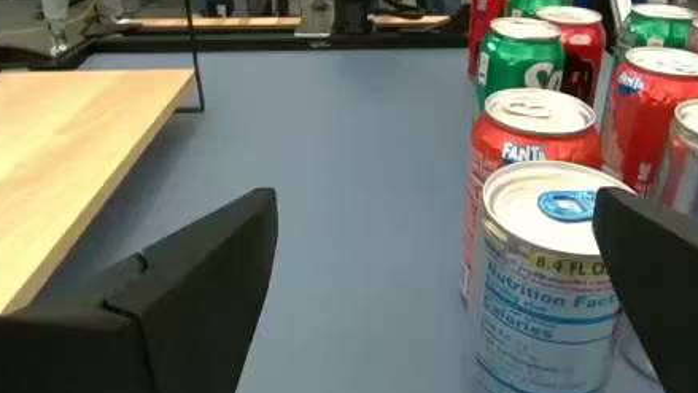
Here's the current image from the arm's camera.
<question>First claim: the Red Bull at (x=555, y=284) is closer to the camera than the Fanta at (x=511, y=147). Second claim: the Fanta at (x=511, y=147) is closer to the camera than the Red Bull at (x=555, y=284). Which should be rejected, the second claim or the first claim?
A: the second claim
B: the first claim</question>
<answer>A</answer>
<question>Sorting detections by x descending, would the Fanta at (x=511, y=147) come after or before an object sitting exactly at the image centre?
A: before
B: after</question>
<answer>A</answer>
